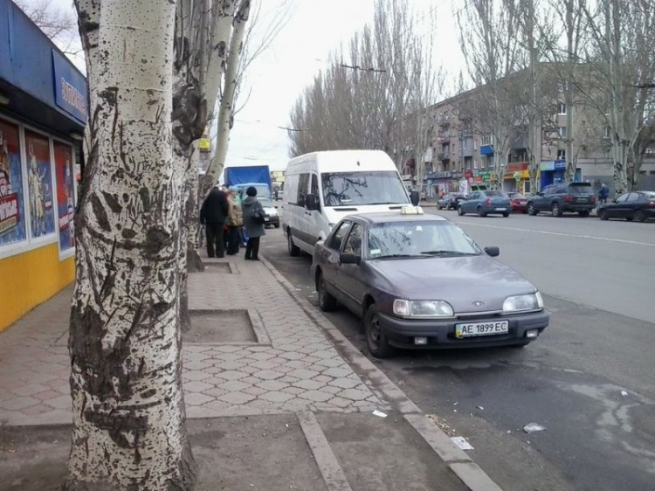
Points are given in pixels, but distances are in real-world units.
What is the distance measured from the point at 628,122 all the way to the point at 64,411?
34.9 m

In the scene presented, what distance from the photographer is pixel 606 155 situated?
52.3 m

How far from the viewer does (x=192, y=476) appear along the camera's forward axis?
3.14 metres

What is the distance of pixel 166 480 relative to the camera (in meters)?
2.94

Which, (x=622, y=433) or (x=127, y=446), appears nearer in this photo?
(x=127, y=446)

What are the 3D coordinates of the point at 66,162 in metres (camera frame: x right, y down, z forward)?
(-4.74, -1.52, 10.96)

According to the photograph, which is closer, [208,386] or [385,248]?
[208,386]

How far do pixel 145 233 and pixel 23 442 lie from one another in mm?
2182

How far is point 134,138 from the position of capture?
8.59ft

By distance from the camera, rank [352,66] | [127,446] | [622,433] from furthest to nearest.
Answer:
[352,66], [622,433], [127,446]

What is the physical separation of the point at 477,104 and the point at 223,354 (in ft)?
140

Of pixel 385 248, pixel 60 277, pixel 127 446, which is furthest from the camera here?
pixel 60 277

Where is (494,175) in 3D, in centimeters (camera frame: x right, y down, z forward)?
(1362, -573, 4906)

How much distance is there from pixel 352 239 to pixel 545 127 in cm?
4335

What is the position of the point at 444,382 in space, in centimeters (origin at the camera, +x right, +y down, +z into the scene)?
(112, 131, 576)

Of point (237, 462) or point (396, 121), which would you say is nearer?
point (237, 462)

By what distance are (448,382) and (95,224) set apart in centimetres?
402

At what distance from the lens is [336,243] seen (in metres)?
8.74

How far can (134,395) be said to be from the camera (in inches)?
110

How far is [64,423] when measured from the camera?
14.0 feet

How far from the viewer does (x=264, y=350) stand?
21.3ft

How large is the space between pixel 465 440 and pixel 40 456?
289 centimetres

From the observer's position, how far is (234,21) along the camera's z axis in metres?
7.89
